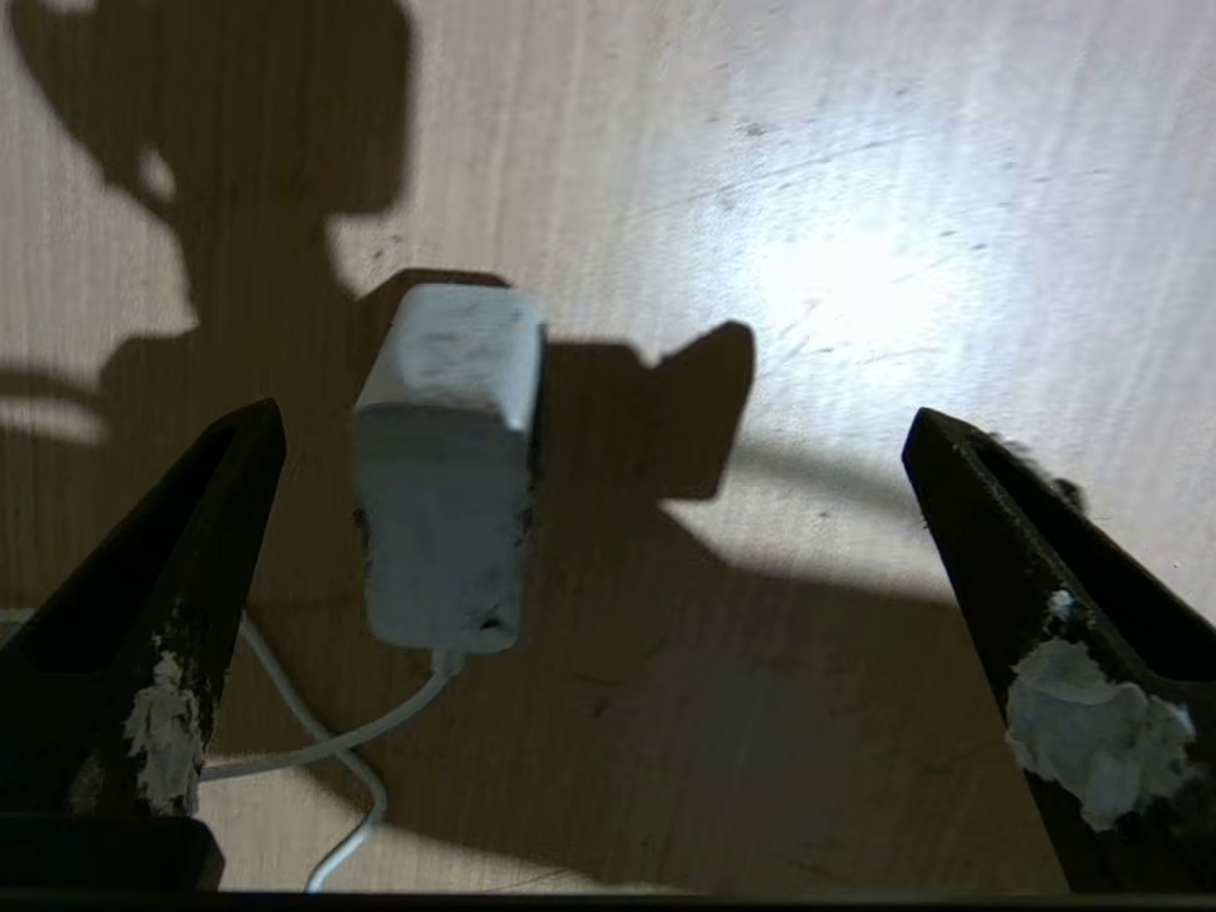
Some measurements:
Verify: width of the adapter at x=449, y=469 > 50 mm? Nope.
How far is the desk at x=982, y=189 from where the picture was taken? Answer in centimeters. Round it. 17
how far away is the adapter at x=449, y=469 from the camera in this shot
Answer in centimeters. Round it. 14
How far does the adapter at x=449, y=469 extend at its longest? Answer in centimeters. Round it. 7
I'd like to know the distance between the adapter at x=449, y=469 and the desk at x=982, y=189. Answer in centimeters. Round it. 13
